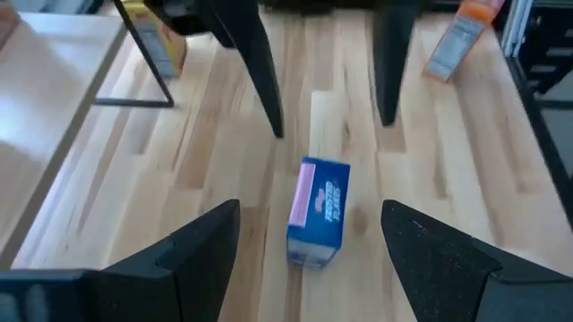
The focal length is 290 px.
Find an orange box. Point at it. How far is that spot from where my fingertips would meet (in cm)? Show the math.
Where the fingertips would meet: at (315, 214), depth ≈ 11.0 cm
Orange box: at (460, 39), depth ≈ 38.7 cm
Ahead = object depth - fingertip depth = 38.7 - 11.0 = 27.7 cm
Right of the fingertips ≈ 22.2 cm
Down from the fingertips ≈ -18.6 cm
Total distance = √(ahead² + right² + down²) = √(27.7² + 22.2² + (-18.6)²) = 40.1 cm
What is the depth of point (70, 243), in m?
0.34
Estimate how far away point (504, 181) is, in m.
0.38
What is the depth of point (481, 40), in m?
0.50
